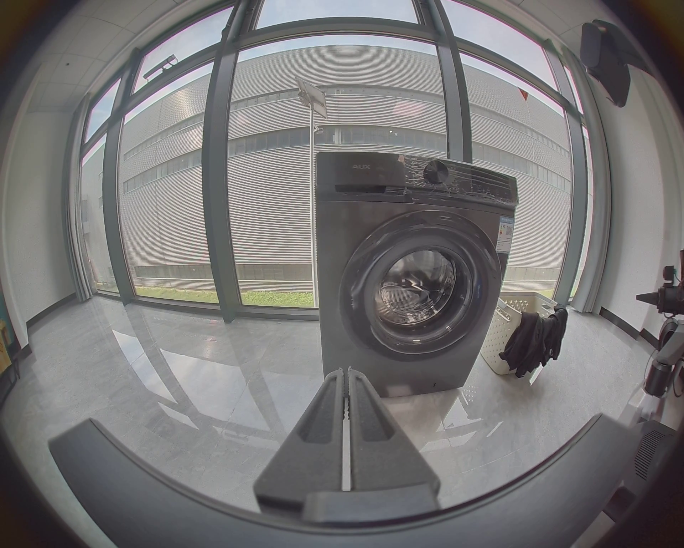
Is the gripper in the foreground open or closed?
Closed
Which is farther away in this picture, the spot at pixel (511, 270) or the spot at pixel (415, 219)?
spot at pixel (511, 270)
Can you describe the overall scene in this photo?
A dark front-loading washing machine stands on a shiny grey floor in a bright room, with a light-coloured basket holding dark fabric beside it. Behind it, tall windows look out on a large grey building and a strip of grass. Dark gripper fingers are visible in the foreground.
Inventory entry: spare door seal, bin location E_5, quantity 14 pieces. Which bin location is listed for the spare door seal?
E_5
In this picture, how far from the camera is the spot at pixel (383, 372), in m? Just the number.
0.584
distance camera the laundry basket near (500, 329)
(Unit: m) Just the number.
0.669
